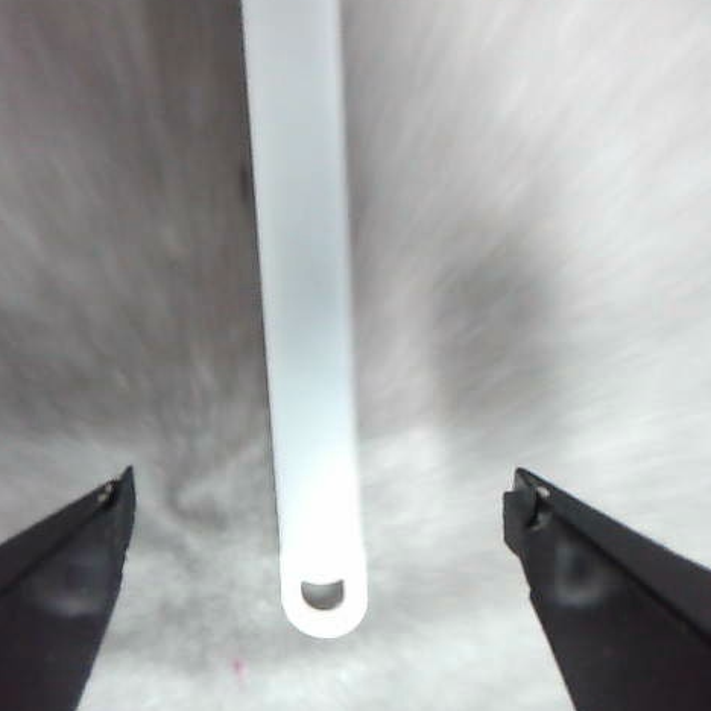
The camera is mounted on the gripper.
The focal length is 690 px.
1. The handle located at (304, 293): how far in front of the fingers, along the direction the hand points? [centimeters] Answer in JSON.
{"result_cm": 3.2}
